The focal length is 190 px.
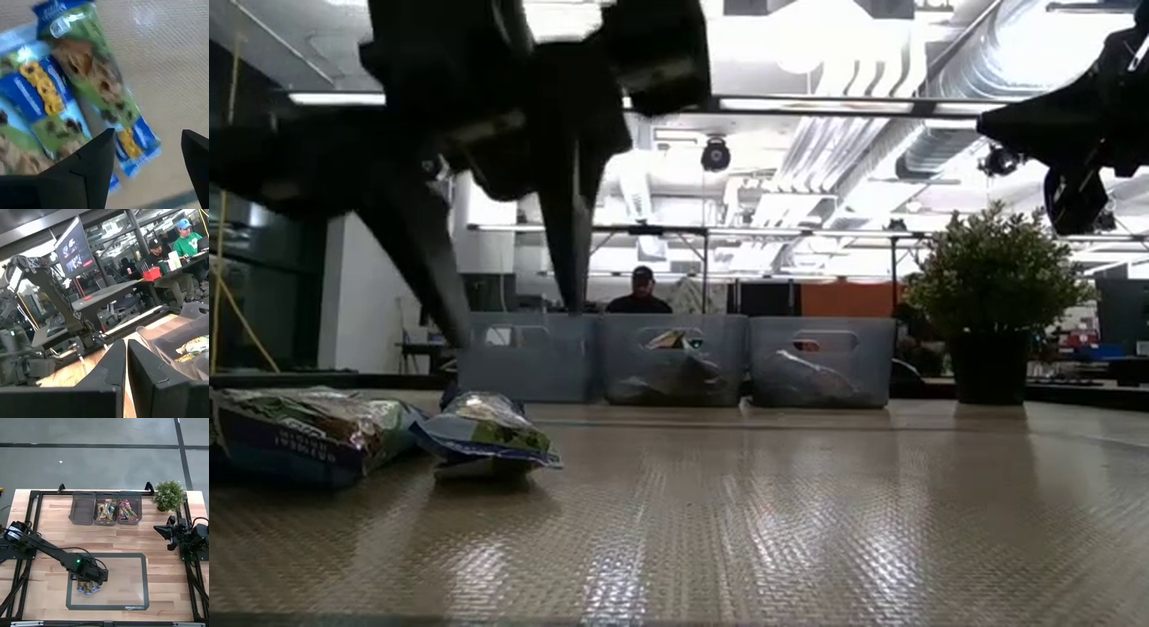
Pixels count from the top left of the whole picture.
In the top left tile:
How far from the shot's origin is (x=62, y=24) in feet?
0.348

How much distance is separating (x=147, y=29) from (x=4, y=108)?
10.5 cm

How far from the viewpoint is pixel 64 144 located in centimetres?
13.3

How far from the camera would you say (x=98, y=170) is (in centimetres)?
6.8

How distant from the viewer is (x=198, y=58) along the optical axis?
14.8 cm

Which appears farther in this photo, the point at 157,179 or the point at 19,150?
the point at 157,179

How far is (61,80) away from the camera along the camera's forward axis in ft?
0.400

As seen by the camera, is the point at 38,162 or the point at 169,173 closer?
the point at 38,162

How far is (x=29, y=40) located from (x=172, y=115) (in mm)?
125

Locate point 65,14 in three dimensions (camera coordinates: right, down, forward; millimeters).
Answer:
(-20, -49, 106)

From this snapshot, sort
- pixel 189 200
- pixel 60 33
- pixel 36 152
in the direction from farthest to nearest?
1. pixel 189 200
2. pixel 36 152
3. pixel 60 33

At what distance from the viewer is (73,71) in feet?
0.381

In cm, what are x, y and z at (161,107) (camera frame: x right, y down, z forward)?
(5.1, 0.2, 16.1)

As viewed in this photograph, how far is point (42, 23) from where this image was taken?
0.361 ft

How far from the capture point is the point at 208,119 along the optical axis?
17.8 cm

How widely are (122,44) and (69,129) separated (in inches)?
2.72

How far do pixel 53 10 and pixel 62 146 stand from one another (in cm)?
8.4
